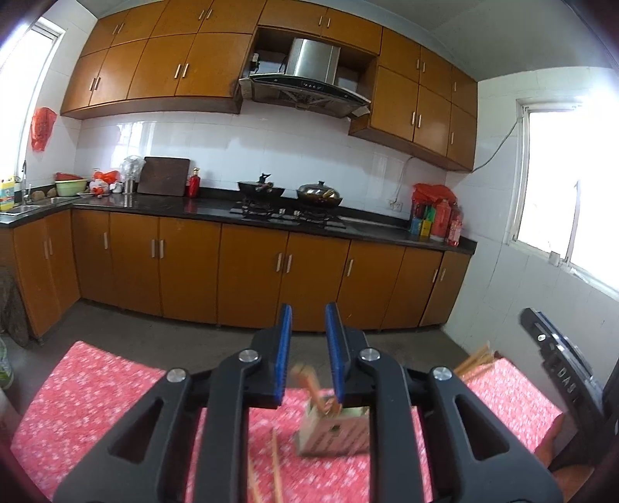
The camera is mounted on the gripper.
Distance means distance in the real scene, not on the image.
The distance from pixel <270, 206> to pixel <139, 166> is 1.15 metres.
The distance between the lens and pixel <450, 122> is 1.54 metres.
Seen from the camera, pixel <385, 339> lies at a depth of 1.70 metres.
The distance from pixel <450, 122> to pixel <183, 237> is 2.21 metres.
